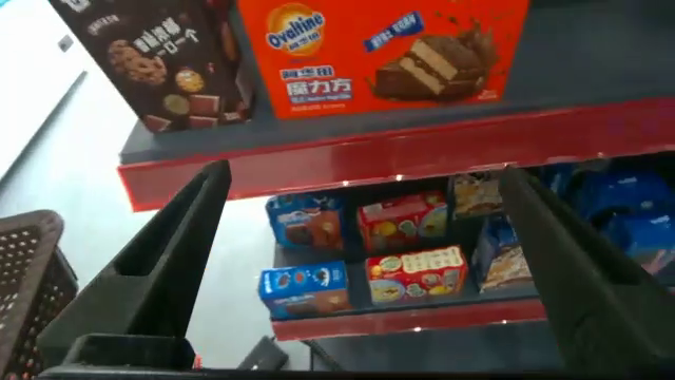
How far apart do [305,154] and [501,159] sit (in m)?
0.15

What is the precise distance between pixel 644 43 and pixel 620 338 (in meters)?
0.31

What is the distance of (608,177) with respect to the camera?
532 mm

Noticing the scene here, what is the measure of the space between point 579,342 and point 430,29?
0.631 ft

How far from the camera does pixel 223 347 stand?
111.5cm

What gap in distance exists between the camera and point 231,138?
27.8 cm

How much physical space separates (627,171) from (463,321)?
13.56 inches

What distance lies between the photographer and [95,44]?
0.769 feet

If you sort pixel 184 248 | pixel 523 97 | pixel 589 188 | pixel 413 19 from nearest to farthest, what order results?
pixel 184 248
pixel 413 19
pixel 523 97
pixel 589 188

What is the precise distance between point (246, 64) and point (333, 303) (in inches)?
15.82

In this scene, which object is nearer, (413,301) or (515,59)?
(515,59)

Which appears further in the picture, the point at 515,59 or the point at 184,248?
the point at 515,59

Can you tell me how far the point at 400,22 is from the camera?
21.4cm

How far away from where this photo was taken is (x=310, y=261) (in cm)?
66.6

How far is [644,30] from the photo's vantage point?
286mm

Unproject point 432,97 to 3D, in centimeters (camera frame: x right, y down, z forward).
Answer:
(7.1, -7.1, 25.8)

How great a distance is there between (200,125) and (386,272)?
353 millimetres

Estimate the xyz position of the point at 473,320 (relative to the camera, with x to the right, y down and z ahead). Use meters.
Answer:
(0.225, 0.212, 0.572)

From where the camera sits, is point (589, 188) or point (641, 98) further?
point (589, 188)

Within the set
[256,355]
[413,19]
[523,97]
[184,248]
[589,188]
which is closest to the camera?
[184,248]

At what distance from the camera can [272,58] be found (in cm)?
23.7

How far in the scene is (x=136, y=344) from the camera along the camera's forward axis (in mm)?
66

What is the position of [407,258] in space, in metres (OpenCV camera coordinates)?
(0.108, 0.100, 0.535)
